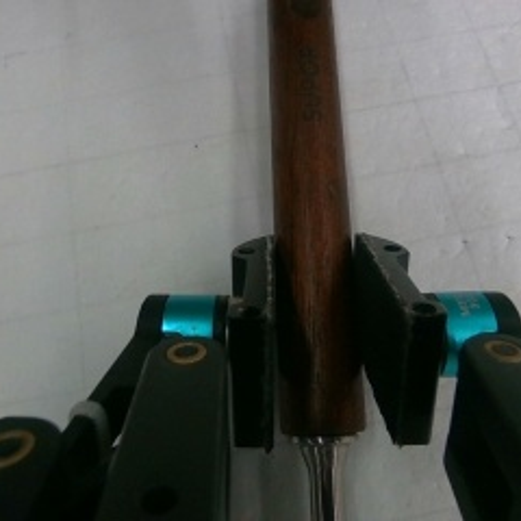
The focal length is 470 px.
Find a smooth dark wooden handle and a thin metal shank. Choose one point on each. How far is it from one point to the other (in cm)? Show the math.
Smooth dark wooden handle: pixel (320, 361), depth: about 8.3 cm
Thin metal shank: pixel (322, 450), depth: about 8.0 cm
Gap in the image plane: about 1.5 cm
Depth gap = 8.3 - 8.0 = 0.3 cm
Total distance = sqrt(gap in the image plane^2 + depth gap^2) = sqrt(1.5^2 + 0.3^2) = 1.5 cm
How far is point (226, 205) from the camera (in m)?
0.12
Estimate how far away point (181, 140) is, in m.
0.13
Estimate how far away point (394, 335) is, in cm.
7.2
